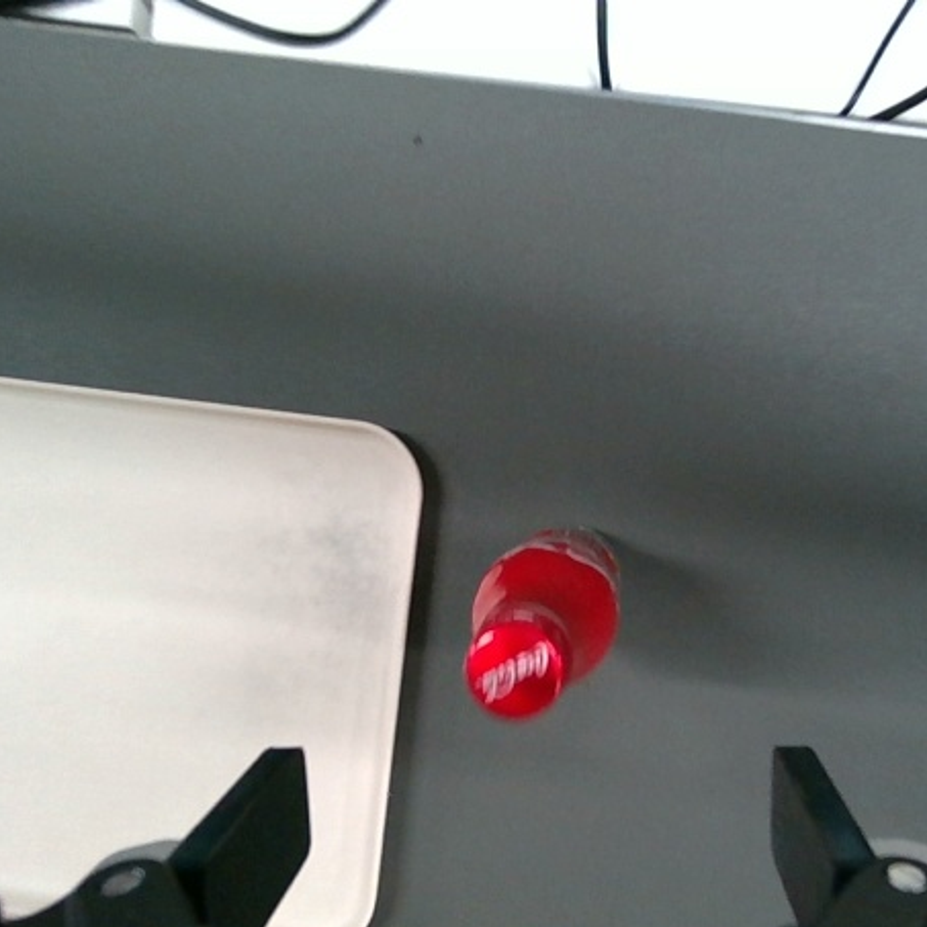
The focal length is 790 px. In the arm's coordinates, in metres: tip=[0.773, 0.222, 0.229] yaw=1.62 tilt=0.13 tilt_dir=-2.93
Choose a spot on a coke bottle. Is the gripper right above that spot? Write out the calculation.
Coke bottle: pixel (541, 623)
Where the gripper would land: (548, 696)
Error right in the image ≈ -0.002 m
Error up in the image ≈ 0.018 m
Image right, in the arm's axes = (cos(yaw), sin(yaw)) = (cos(1.62), sin(1.62)) = (-0.049, 0.999)
Image up, in the arm's axes = (-sin(yaw), cos(yaw)) = (-0.999, -0.049)
Move = error right * image right + error up * image up = -0.002 * (-0.049, 0.999) + 0.018 * (-0.999, -0.049) = (-0.018, -0.003) m
Target = tip + move = (0.773, 0.222) + (-0.018, -0.003) = (0.755, 0.219) m
Length of the move = sqrt((-0.018)^2 + (-0.003)^2) = 0.018 m
Lined up (within 0.02 m)? 0.018 < 0.02, so yes
